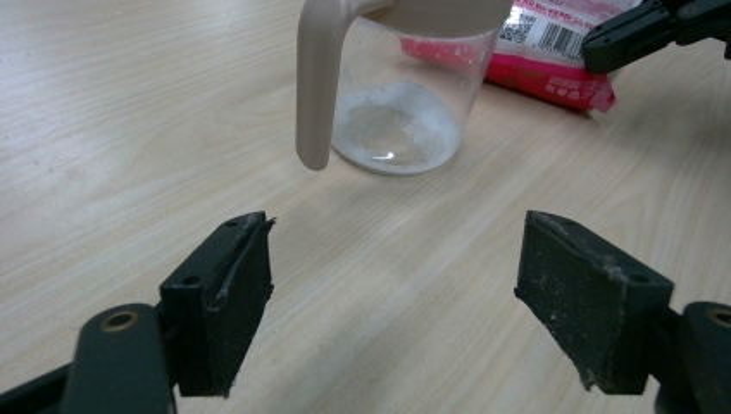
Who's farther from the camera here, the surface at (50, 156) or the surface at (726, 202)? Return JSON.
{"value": "surface at (726, 202)"}
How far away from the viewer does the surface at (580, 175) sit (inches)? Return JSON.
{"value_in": 8.4}
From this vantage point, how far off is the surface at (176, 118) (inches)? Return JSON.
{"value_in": 8.2}
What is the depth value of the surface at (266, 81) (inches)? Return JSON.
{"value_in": 9.5}
